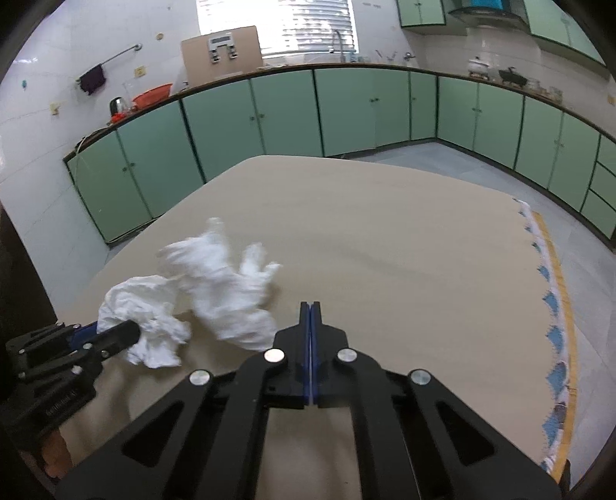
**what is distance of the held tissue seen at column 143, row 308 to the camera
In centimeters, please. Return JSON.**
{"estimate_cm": 13.6}

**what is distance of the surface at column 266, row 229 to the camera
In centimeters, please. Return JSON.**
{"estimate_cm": 25.9}

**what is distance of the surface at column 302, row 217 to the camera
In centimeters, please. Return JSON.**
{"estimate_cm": 26.7}

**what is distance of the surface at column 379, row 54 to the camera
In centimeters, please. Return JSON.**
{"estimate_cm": 167.6}

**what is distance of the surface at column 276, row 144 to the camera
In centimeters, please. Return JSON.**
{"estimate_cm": 146.3}

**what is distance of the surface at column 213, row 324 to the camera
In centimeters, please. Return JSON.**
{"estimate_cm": 13.4}

